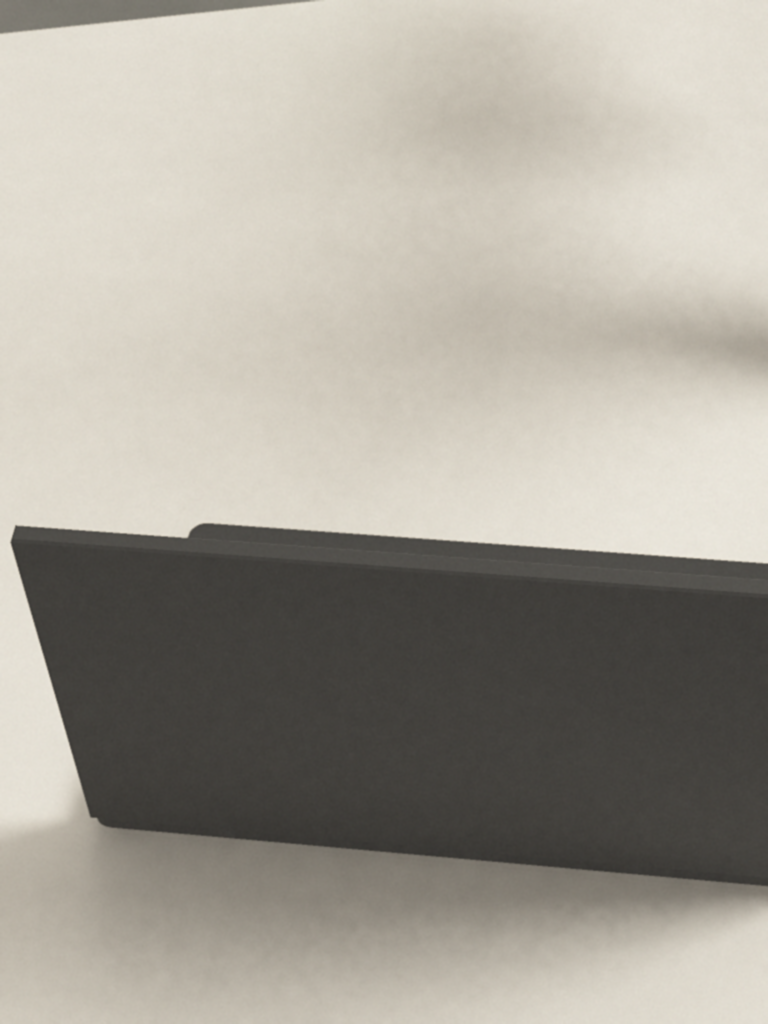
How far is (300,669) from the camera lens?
843mm

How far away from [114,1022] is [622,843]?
21.7 centimetres

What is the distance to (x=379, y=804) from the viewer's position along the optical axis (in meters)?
0.912

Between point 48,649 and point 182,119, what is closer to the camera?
point 48,649

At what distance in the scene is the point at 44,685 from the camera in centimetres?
103.5

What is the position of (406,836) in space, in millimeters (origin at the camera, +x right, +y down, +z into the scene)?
(9, 136, 929)

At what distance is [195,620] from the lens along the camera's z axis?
82.7 cm

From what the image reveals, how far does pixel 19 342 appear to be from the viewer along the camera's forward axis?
50.46 inches

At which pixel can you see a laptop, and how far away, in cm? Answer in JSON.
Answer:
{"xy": [413, 694], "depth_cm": 84.6}

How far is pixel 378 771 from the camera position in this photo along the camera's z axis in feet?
2.928

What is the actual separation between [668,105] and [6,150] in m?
0.449

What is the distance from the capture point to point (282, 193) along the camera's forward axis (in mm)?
1424

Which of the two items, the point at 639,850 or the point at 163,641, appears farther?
the point at 639,850

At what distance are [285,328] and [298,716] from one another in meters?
0.461

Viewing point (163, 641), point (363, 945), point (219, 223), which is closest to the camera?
point (163, 641)

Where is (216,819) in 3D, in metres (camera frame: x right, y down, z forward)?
(-0.071, 0.130, 0.939)

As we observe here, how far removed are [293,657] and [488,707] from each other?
7.7cm

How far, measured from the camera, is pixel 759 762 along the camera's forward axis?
0.852 m
